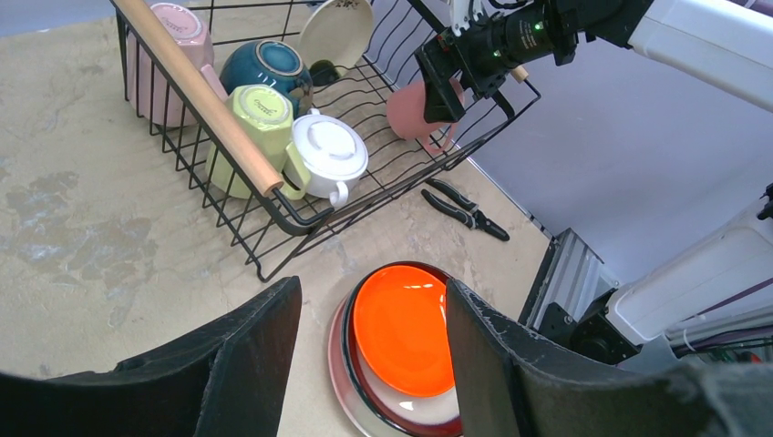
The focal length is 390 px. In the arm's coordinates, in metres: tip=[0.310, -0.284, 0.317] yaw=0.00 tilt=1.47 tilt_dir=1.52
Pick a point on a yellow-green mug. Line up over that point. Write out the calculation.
Yellow-green mug: at (262, 108)
Spot straight below the gripper: (237, 410)
Error right in the picture ≈ -0.053 m, after correcting for the viewing angle (in raw pixels, the point is right of the landing spot)
Error up in the picture ≈ 0.245 m
Picture right, in the arm's axes = (cos(yaw), sin(yaw)) = (cos(0.00), sin(0.00)) = (1.000, 0.000)
Picture up, in the arm's axes = (-sin(yaw), cos(yaw)) = (0.000, 1.000)
Move = error right * picture right + error up * picture up = -0.053 * (1.000, 0.000) + 0.245 * (0.000, 1.000) = (-0.053, 0.245) m
New position = tip + move = (0.310, -0.284) + (-0.053, 0.245) = (0.257, -0.039) m
Length of the move = sqrt((-0.053)^2 + 0.245^2) = 0.251 m
Lined up before moving (within 0.02 m)? 0.251 >= 0.02, so no
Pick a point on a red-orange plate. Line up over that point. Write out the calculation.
Red-orange plate: at (401, 334)
Spot straight below the gripper: (237, 410)
Error right in the picture ≈ 0.156 m
Error up in the picture ≈ 0.085 m
Picture right, in the arm's axes = (cos(yaw), sin(yaw)) = (cos(0.00), sin(0.00)) = (1.000, 0.000)
Picture up, in the arm's axes = (-sin(yaw), cos(yaw)) = (0.000, 1.000)
Move = error right * picture right + error up * picture up = 0.156 * (1.000, 0.000) + 0.085 * (0.000, 1.000) = (0.156, 0.085) m
New position = tip + move = (0.310, -0.284) + (0.156, 0.085) = (0.466, -0.199) m
Length of the move = sqrt(0.156^2 + 0.085^2) = 0.178 m
Lined up before moving (within 0.02 m)? 0.178 >= 0.02, so no
